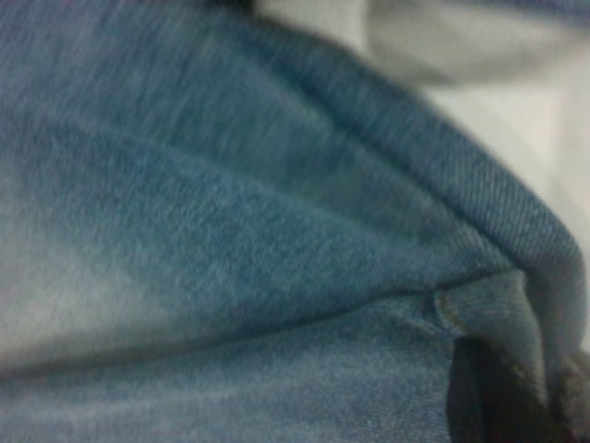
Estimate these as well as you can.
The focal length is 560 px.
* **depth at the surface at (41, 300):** 14.4 centimetres
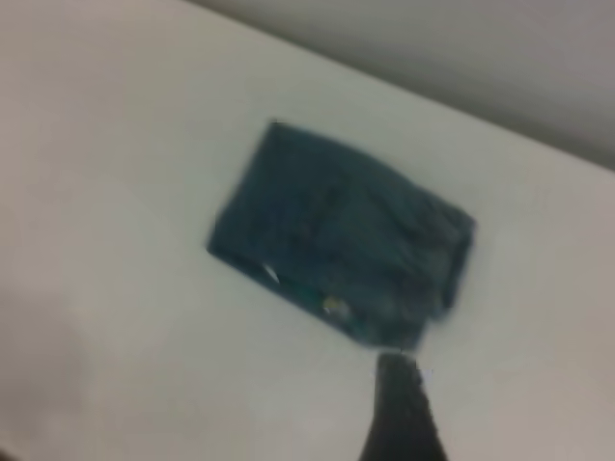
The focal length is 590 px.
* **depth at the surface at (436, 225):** 64.7 centimetres
